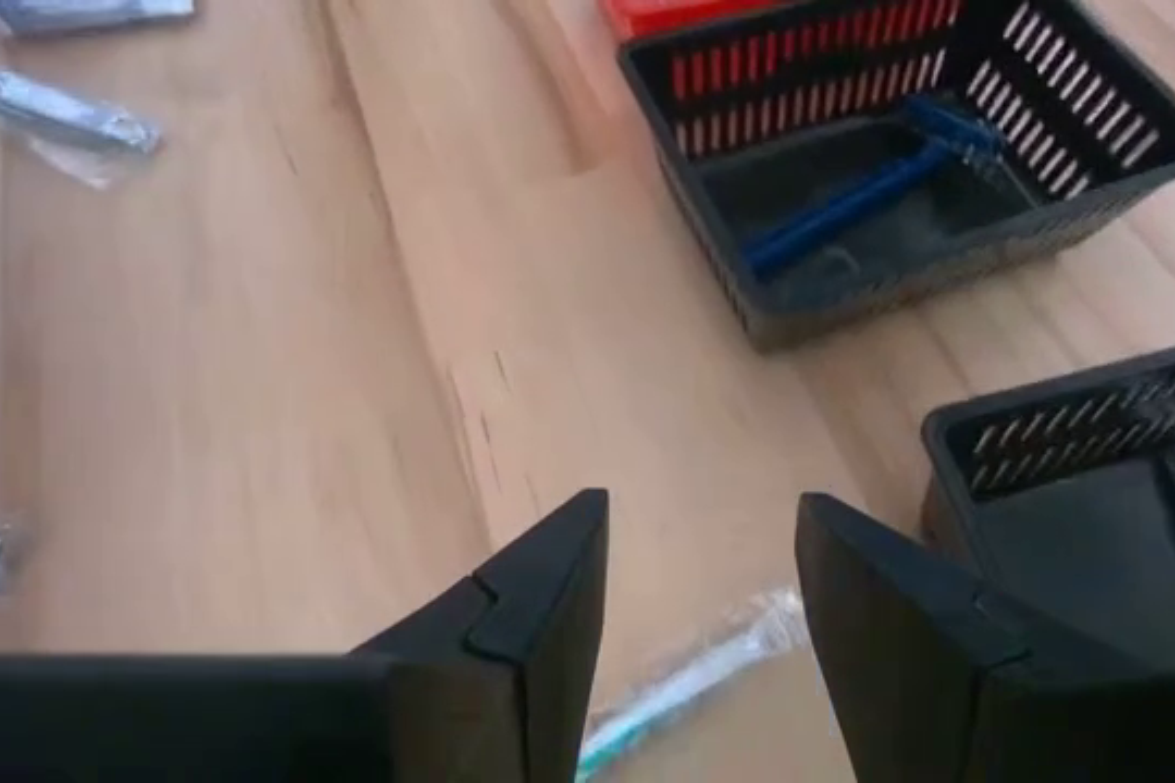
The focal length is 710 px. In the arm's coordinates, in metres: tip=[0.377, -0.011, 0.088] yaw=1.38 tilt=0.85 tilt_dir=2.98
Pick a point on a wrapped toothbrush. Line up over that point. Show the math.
Wrapped toothbrush: pixel (688, 686)
Going straight down, the gripper lands at: (698, 634)
Offset right in the image ≈ -0.003 m
Offset up in the image ≈ -0.014 m
Image right, in the arm's axes = (cos(yaw), sin(yaw)) = (cos(1.38), sin(1.38)) = (0.190, 0.982)
Image up, in the arm's axes = (-sin(yaw), cos(yaw)) = (-0.982, 0.190)
Move = offset right · image right + offset up · image up = -0.003 · (0.190, 0.982) + (-0.014) · (-0.982, 0.190) = (0.013, -0.006) m
Goal = tip + move = (0.377, -0.011) + (0.013, -0.006) = (0.390, -0.017) m
Distance to move = √(0.013² + (-0.006)²) = 0.014 m
Lined up to begin with (within 0.02 m)? 0.014 < 0.02, so yes
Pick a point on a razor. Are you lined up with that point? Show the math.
Razor: pixel (862, 194)
Going straight down, the gripper lands at: (698, 634)
Offset right in the image ≈ 0.063 m
Offset up in the image ≈ 0.151 m
Image right, in the arm's axes = (cos(yaw), sin(yaw)) = (cos(1.38), sin(1.38)) = (0.190, 0.982)
Image up, in the arm's axes = (-sin(yaw), cos(yaw)) = (-0.982, 0.190)
Move = offset right · image right + offset up · image up = 0.063 · (0.190, 0.982) + 0.151 · (-0.982, 0.190) = (-0.136, 0.091) m
Goal = tip + move = (0.377, -0.011) + (-0.136, 0.091) = (0.241, 0.080) m
Distance to move = √((-0.136)² + 0.091²) = 0.164 m
Lined up (within 0.02 m)? 0.164 ≥ 0.02, so no
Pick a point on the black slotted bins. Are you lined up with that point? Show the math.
Black slotted bins: pixel (1091, 151)
Going straight down, the gripper lands at: (698, 634)
Offset right in the image ≈ 0.137 m
Offset up in the image ≈ 0.153 m
Image right, in the arm's axes = (cos(yaw), sin(yaw)) = (cos(1.38), sin(1.38)) = (0.190, 0.982)
Image up, in the arm's axes = (-sin(yaw), cos(yaw)) = (-0.982, 0.190)
Move = offset right · image right + offset up · image up = 0.137 · (0.190, 0.982) + 0.153 · (-0.982, 0.190) = (-0.124, 0.164) m
Goal = tip + move = (0.377, -0.011) + (-0.124, 0.164) = (0.253, 0.153) m
Distance to move = √((-0.124)² + 0.164²) = 0.206 m
Lined up (within 0.02 m)? 0.206 ≥ 0.02, so no
